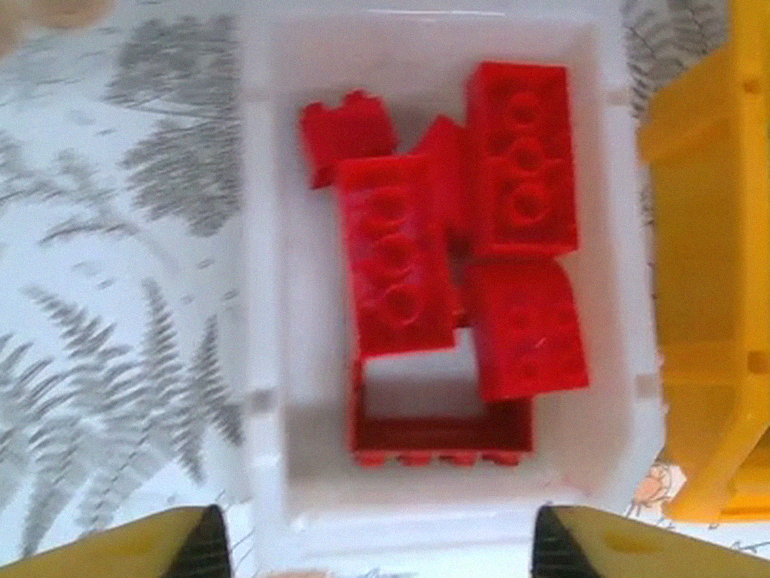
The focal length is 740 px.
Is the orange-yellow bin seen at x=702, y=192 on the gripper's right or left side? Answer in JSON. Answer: {"result": "right"}
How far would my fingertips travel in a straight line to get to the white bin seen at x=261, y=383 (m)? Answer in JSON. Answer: {"result_m": 0.114}
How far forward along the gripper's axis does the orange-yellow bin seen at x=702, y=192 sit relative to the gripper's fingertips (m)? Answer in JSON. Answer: {"result_m": 0.182}
